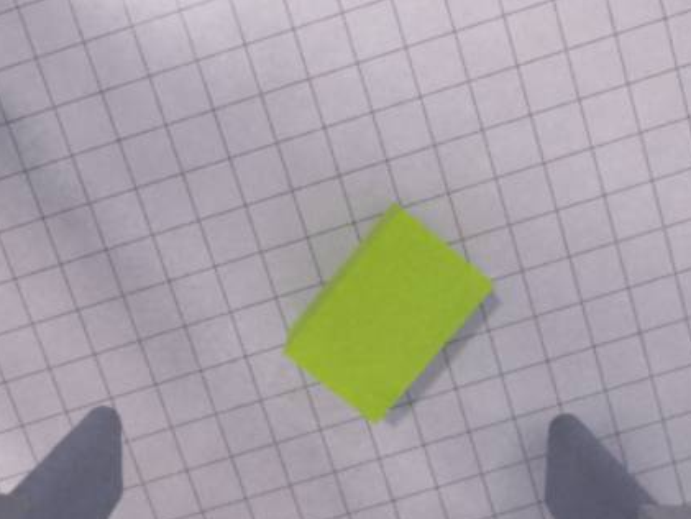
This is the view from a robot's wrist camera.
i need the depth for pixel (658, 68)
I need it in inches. 10.7 in.
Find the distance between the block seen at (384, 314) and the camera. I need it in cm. 25.2 cm.
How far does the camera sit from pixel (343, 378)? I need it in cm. 25.5 cm.
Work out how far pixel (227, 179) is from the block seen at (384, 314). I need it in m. 0.083 m.
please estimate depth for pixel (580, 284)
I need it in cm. 28.4 cm.
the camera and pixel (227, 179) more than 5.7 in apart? Yes.
